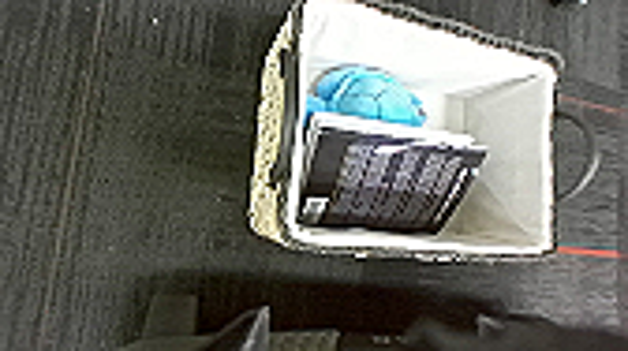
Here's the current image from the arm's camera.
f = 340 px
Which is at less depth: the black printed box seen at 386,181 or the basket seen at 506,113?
the black printed box
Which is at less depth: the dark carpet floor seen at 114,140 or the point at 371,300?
the dark carpet floor seen at 114,140
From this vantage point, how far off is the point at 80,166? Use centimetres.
43.9 centimetres
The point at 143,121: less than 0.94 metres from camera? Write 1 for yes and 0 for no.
1
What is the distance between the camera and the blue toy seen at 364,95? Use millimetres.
458 millimetres
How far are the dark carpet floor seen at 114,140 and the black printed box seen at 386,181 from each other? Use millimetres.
374 millimetres
